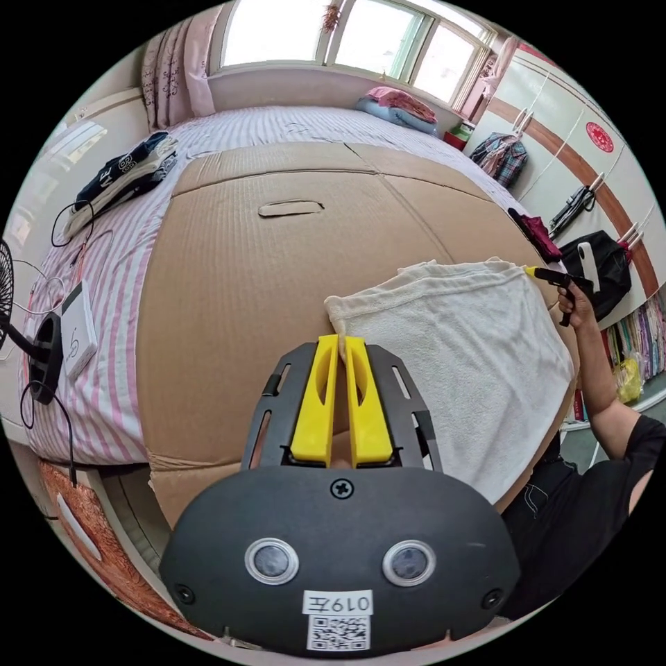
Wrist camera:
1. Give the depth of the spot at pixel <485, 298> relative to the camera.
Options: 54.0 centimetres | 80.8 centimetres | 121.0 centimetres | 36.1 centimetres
36.1 centimetres
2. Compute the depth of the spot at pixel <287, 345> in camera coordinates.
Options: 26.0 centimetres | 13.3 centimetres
26.0 centimetres
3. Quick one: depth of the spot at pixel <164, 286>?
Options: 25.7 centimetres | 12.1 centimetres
25.7 centimetres
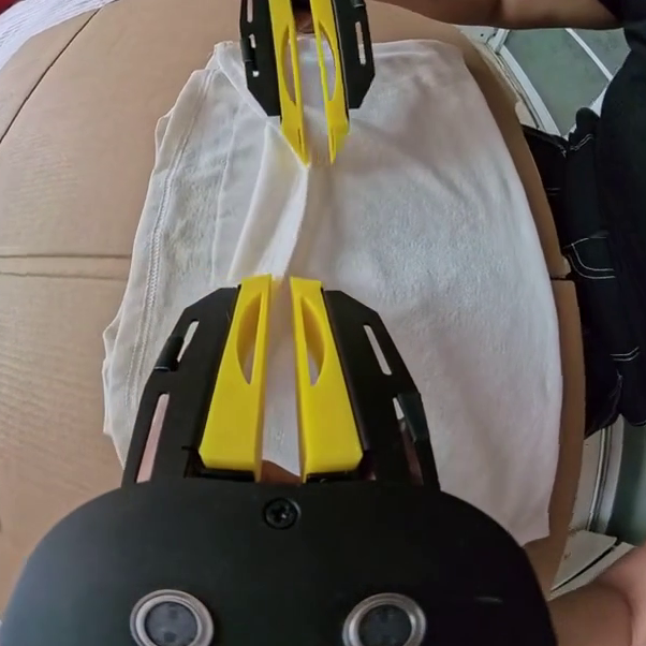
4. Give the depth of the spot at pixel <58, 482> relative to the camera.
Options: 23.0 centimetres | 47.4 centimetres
23.0 centimetres
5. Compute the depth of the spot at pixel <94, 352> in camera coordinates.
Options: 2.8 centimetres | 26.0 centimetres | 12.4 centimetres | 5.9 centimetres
26.0 centimetres
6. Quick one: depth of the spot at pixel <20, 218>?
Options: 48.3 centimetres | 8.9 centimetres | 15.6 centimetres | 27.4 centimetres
27.4 centimetres
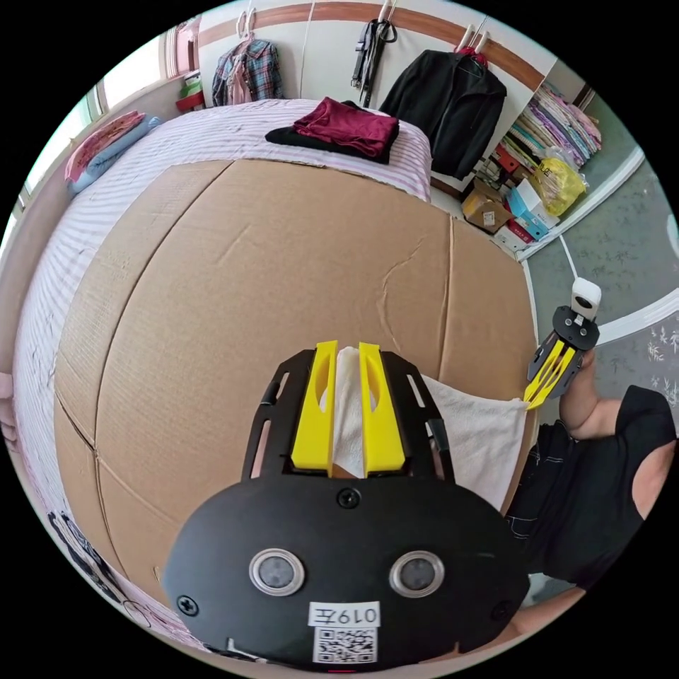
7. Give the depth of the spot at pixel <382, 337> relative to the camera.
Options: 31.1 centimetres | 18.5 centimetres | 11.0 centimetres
31.1 centimetres
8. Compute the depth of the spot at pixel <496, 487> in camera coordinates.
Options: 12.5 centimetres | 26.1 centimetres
26.1 centimetres
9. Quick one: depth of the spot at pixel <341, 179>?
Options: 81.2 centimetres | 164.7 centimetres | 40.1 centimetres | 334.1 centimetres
40.1 centimetres
